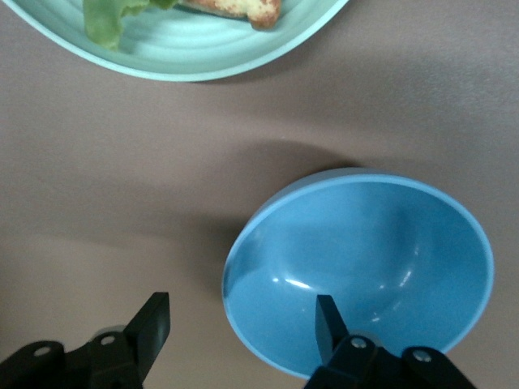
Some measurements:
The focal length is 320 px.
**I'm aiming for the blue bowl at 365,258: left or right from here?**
Right

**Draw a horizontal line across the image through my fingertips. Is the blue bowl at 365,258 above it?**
Yes

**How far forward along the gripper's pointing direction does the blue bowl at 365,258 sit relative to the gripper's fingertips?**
Around 4.8cm

